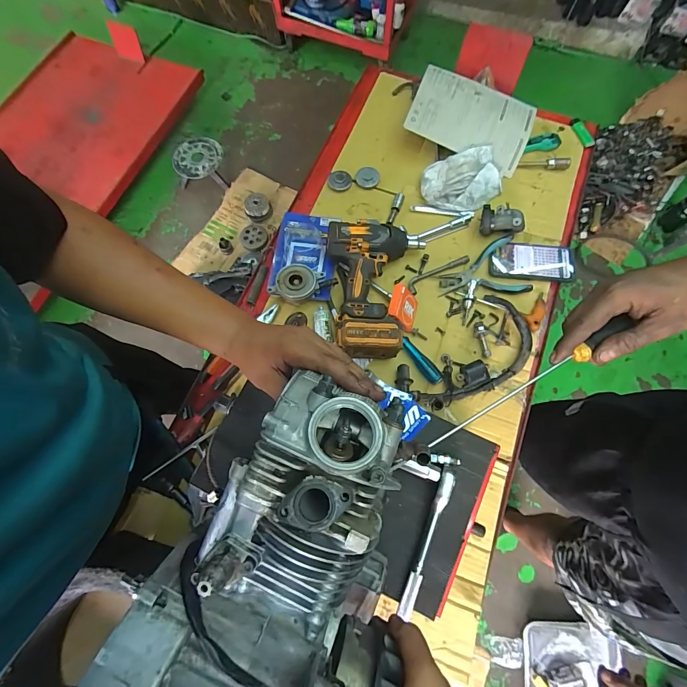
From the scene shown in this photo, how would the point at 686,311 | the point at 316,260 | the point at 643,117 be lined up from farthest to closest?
the point at 643,117
the point at 316,260
the point at 686,311

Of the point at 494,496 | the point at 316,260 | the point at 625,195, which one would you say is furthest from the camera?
the point at 625,195

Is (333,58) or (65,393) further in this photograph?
(333,58)

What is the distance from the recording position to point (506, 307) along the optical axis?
2.299ft

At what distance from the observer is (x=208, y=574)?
0.804 ft

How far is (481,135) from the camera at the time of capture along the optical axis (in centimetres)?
79.3

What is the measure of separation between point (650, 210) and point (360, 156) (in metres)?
1.529

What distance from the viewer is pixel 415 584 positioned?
1.387 feet

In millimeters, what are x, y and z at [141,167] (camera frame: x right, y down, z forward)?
(-1000, -868, 1755)

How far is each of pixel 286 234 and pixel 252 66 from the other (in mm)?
1942

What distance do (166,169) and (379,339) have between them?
162.8cm

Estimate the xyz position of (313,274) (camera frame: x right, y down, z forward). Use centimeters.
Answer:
(-5.8, -13.3, 68.7)

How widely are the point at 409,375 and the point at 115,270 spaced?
47.7 centimetres

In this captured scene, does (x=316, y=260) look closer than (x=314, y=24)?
Yes

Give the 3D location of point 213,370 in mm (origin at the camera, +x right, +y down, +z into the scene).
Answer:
(-249, 52, 684)

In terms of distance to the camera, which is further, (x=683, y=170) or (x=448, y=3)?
(x=448, y=3)

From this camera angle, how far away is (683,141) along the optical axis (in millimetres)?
1704

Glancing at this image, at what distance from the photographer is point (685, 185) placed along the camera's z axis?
63.60 inches

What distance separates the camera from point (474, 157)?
31.06 inches

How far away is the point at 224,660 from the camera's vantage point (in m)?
0.254

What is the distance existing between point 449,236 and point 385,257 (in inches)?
6.70

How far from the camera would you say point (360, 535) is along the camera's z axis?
256 millimetres

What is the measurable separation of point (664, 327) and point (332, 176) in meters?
0.689
